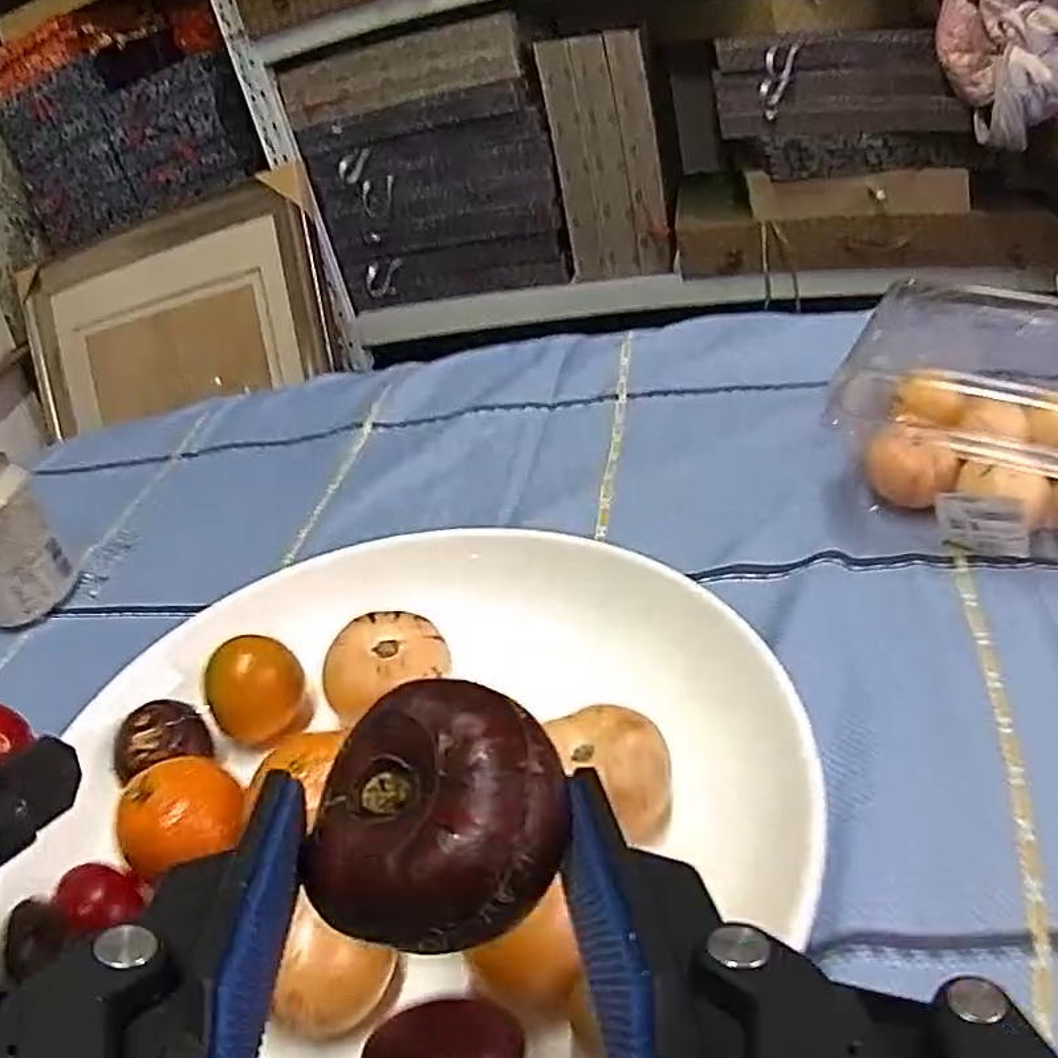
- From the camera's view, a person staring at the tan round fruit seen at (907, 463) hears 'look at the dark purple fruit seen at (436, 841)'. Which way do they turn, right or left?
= left
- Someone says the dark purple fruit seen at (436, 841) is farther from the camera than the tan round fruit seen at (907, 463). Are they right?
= no
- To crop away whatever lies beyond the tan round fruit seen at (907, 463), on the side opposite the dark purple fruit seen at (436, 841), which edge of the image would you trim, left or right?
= right
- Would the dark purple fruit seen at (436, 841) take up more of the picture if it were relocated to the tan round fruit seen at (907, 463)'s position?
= no
